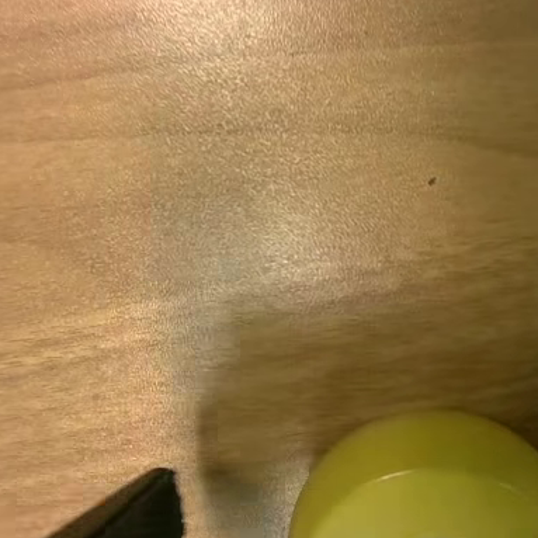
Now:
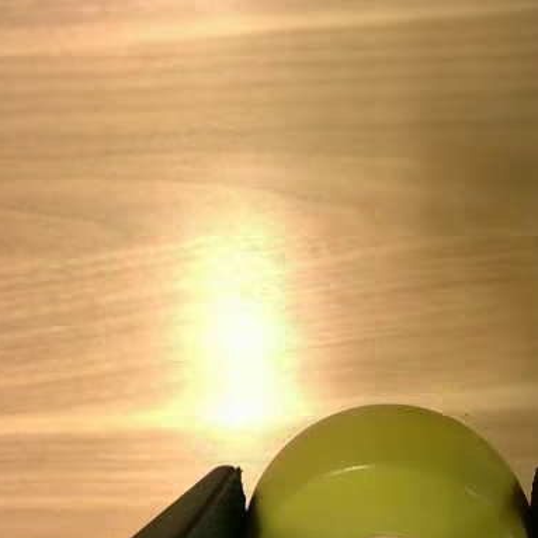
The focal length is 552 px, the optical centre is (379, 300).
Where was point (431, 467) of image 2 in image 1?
moved
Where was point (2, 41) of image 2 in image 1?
out of view
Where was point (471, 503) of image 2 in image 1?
moved
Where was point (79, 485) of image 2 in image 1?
out of view
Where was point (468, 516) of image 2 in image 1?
moved
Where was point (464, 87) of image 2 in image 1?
out of view
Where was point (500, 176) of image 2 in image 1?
out of view
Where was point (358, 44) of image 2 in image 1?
out of view
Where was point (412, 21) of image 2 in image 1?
out of view
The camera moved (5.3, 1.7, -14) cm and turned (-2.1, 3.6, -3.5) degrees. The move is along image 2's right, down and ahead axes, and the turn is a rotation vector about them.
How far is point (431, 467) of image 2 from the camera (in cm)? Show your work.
Match in image 1: it moved, so can't triangulate
Estimated depth ≈ 8.1 cm
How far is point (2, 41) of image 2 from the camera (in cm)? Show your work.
Match in image 1: out of view, so can't triangulate
Estimated depth ≈ 21.3 cm
